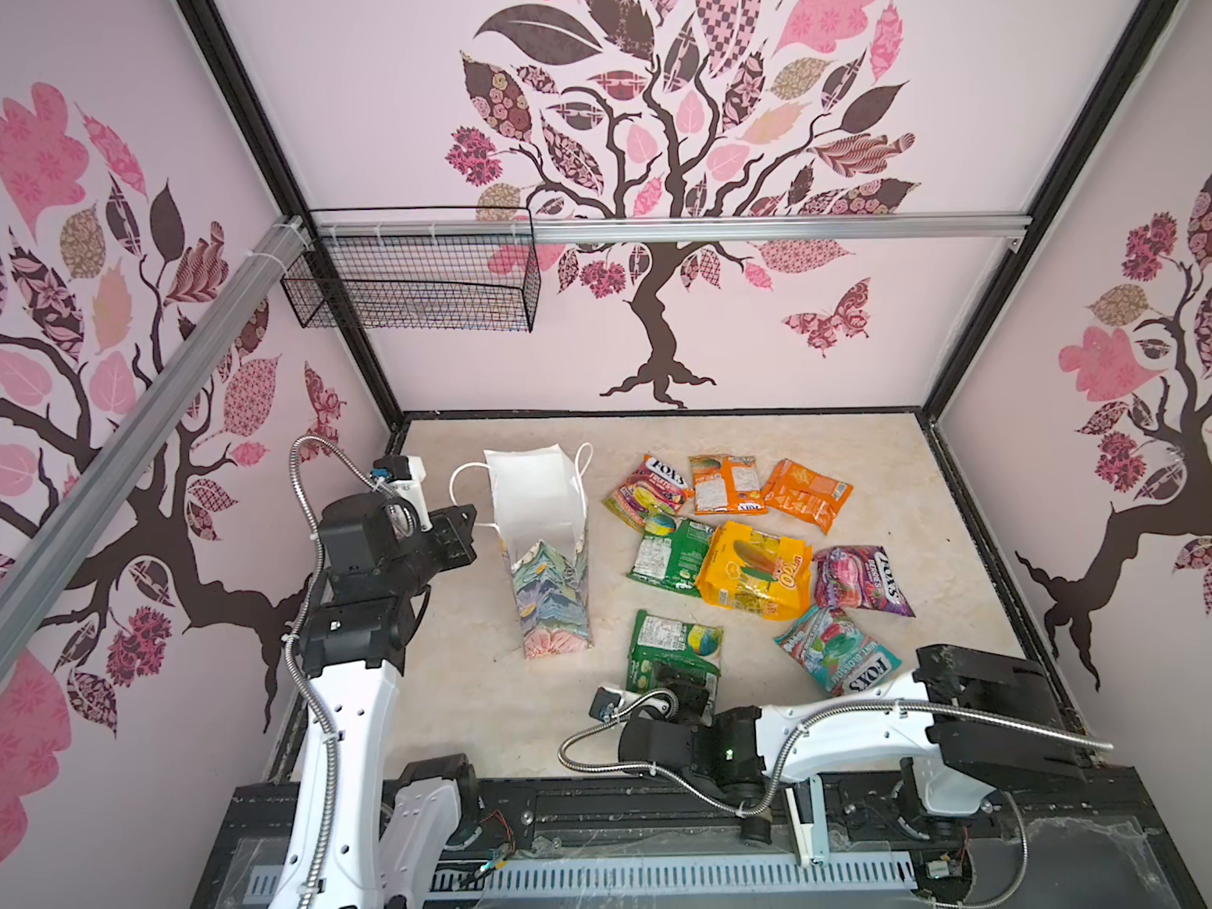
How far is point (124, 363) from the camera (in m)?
0.617
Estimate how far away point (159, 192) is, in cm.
66.0
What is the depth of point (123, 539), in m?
0.611
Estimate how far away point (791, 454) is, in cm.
116.5
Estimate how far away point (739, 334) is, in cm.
115.0
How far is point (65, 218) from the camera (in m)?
0.553
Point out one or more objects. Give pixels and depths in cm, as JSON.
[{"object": "black wire basket", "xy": [465, 278], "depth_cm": 81.0}]
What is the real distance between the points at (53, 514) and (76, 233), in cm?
27.8
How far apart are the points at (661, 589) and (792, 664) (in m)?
0.237
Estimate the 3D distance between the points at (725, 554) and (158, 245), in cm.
85.9
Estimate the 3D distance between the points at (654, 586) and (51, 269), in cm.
81.0
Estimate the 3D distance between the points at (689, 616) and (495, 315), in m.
0.574
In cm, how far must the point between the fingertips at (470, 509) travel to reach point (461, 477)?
5.6
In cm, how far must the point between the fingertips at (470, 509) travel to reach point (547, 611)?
19.3
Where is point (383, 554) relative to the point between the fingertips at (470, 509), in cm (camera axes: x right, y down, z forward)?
-2.5, 2.8, -19.4
